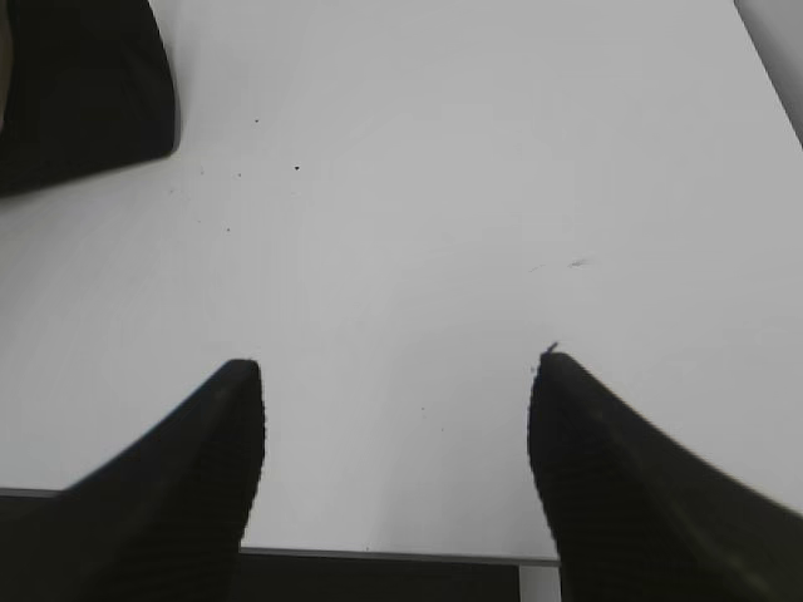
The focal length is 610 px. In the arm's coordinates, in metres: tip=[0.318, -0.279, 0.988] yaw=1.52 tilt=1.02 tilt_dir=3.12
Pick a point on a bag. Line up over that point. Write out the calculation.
Bag: pixel (82, 88)
Where the gripper would land: (414, 585)
Error right in the picture ≈ -0.232 m
Error up in the picture ≈ 0.327 m
Picture right, in the arm's axes = (cos(yaw), sin(yaw)) = (cos(1.52), sin(1.52)) = (0.051, 0.999)
Picture up, in the arm's axes = (-sin(yaw), cos(yaw)) = (-0.999, 0.051)
Move = error right × picture right + error up × picture up = -0.232 × (0.051, 0.999) + 0.327 × (-0.999, 0.051) = (-0.339, -0.215) m
Target = tip + move = (0.318, -0.279) + (-0.339, -0.215) = (-0.021, -0.494) m
Distance to move = √((-0.339)² + (-0.215)²) = 0.401 m
Lined up already (within 0.02 m)? 0.401 ≥ 0.02, so no
